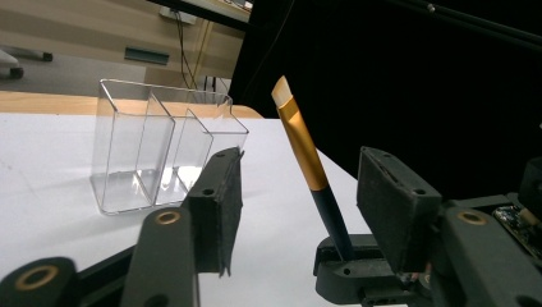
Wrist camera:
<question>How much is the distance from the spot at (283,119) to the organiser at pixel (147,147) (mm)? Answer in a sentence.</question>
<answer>The distance from the spot at (283,119) to the organiser at pixel (147,147) is 174 millimetres.</answer>
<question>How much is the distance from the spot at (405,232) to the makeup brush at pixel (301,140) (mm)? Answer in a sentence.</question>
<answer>The distance from the spot at (405,232) to the makeup brush at pixel (301,140) is 39 millimetres.</answer>
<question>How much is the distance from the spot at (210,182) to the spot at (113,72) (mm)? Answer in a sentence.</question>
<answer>The distance from the spot at (210,182) to the spot at (113,72) is 2232 millimetres.</answer>
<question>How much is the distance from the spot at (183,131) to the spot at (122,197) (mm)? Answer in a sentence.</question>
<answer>The distance from the spot at (183,131) to the spot at (122,197) is 79 millimetres.</answer>
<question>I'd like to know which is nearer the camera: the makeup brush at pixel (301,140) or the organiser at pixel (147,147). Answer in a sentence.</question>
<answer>When the makeup brush at pixel (301,140) and the organiser at pixel (147,147) are compared by distance to the camera, the closer is the makeup brush.</answer>
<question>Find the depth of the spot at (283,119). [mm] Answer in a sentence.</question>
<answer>The spot at (283,119) appears at a camera distance of 85 millimetres.</answer>
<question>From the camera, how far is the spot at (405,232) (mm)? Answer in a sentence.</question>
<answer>The spot at (405,232) appears at a camera distance of 73 millimetres.</answer>
